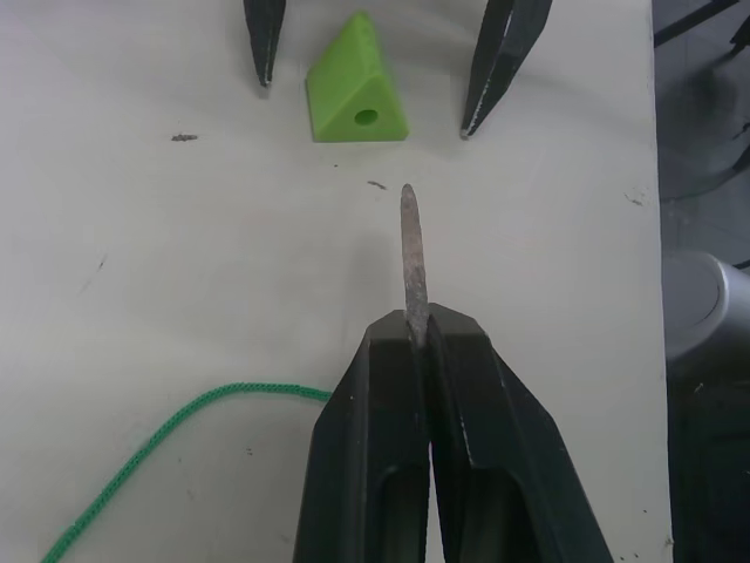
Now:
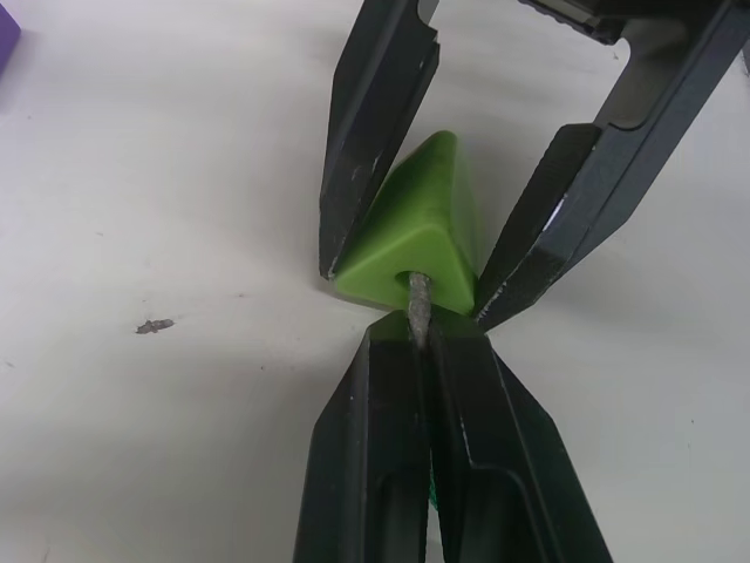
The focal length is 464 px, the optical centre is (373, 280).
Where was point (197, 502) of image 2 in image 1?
[202, 241]
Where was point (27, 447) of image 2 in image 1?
[97, 197]
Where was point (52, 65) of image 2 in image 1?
out of view
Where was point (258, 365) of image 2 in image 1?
[251, 173]
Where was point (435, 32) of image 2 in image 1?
out of view
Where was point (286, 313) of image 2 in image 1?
[274, 146]
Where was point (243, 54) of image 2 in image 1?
out of view
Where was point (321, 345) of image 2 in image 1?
[295, 168]
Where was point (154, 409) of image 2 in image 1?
[179, 188]
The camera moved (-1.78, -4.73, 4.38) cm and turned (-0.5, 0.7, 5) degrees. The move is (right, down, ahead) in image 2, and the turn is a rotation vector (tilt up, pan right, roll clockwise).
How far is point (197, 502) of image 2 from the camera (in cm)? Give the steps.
Match in image 1: (202, 241)
Lens distortion: small
Corrected for the turn = (202, 241) rotated by (0.5, -0.7, -5) degrees = (192, 252)
Shift in y = 252 − 502 = -250 px
Pixels from centre = 252 − 280 = -28 px
Depth = (focal length × move down − pixels from centre × move ahead) / shift = (464 × (-4.73) − (-28) × 4.38) / (-250) = (-2194.72 − (-122.64)) / (-250) = -2072.08 / (-250) = 8.3 cm
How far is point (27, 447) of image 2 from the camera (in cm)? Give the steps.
Match in image 1: (97, 197)
Lens distortion: small
Corrected for the turn = (97, 197) rotated by (0.5, -0.7, -5) degrees = (82, 217)
Shift in y = 217 − 447 = -230 px
Pixels from centre = 217 − 280 = -63 px
Depth = (focal length × move down − pixels from centre × move ahead) / shift = (464 × (-4.73) − (-63) × 4.38) / (-230) = (-2194.72 − (-275.94)) / (-230) = -1918.78 / (-230) = 8.3 cm
